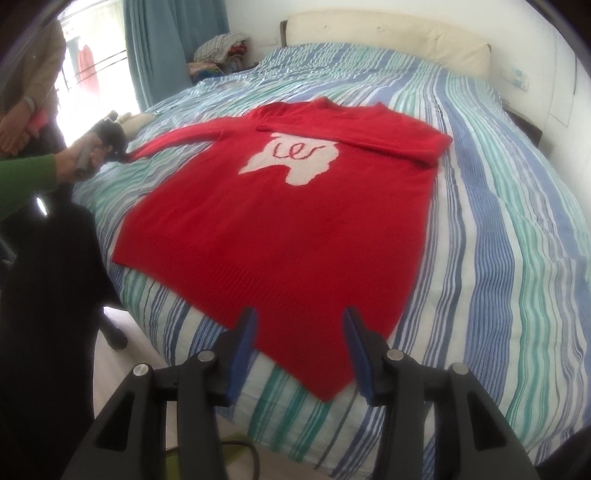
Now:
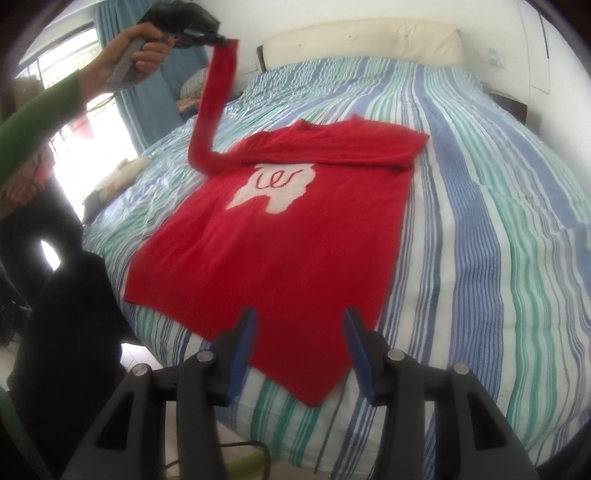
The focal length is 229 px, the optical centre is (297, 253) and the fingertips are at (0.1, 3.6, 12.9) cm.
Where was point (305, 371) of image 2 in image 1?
[321, 361]
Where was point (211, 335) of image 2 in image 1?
[214, 312]
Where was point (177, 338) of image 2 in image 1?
[173, 311]
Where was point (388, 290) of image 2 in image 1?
[413, 283]
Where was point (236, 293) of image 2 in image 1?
[246, 267]
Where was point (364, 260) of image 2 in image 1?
[390, 248]
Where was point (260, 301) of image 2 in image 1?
[274, 279]
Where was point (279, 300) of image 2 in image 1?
[296, 279]
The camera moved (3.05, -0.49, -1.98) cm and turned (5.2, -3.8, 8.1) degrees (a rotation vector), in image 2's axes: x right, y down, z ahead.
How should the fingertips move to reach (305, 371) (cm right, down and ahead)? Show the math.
In image 1: (321, 361)
Lens distortion: small
Corrected for the turn = (321, 361) rotated by (-5.2, 3.8, -8.1) degrees = (355, 383)
Parallax in x = 355 - 305 = 50 px
Pixels from centre = 355 - 297 = 58 px
Depth = (focal length × move right - pixels from centre × move ahead) / parallax = (229 × 3.05 - 58 × (-1.98)) / 50 = (698.45 - (-114.84)) / 50 = 813.29 / 50 = 16.3 cm
Right of the camera ≈ 0.6 cm
Down from the camera ≈ 9.2 cm
Offset = (right, down, depth) - fingertips = (0.6, 9.2, 16.3) - (0.1, 3.6, 12.9) = (0.5, 5.6, 3.4) cm
Would closing now pinch that exact spot? no
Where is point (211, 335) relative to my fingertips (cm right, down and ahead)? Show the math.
In image 1: (214, 312)
Lens distortion: too large to triangulate
Depth ≈ 18.4 cm
Right of the camera ≈ -7.6 cm
Down from the camera ≈ 7.2 cm
Offset = (right, down, depth) - fingertips = (-7.6, 7.2, 18.4) - (0.1, 3.6, 12.9) = (-7.7, 3.6, 5.5) cm
Would closing now pinch that exact spot? no
